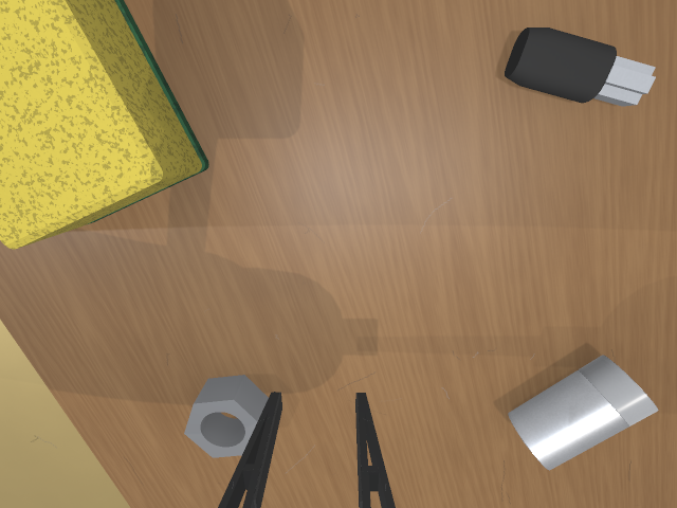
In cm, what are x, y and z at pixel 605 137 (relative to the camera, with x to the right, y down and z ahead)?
(9.9, -4.3, 12.7)

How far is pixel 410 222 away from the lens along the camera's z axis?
14.0cm

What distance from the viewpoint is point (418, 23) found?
0.386ft

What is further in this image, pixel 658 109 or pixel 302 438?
pixel 302 438

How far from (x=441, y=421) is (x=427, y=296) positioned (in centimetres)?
7.0

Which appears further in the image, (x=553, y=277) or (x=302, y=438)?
(x=302, y=438)

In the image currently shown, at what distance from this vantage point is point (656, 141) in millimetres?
127

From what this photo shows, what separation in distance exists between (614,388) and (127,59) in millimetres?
211

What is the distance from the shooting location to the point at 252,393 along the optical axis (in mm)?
163

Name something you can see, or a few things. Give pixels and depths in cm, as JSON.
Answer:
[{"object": "sponge", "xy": [83, 119], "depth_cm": 9.5}, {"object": "battery", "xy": [580, 412], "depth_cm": 14.2}, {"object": "nut", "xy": [219, 425], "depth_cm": 16.9}, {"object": "plug", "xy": [575, 68], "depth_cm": 11.0}]

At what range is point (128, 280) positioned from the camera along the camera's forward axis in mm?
153

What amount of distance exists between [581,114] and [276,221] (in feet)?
0.40

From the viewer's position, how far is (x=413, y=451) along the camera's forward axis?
18.0cm

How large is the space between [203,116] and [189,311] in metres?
0.08

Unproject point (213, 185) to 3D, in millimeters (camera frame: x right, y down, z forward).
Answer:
(-50, -27, 138)

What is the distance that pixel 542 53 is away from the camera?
0.357 feet

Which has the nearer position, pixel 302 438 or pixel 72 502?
pixel 302 438

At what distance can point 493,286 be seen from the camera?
0.486 ft
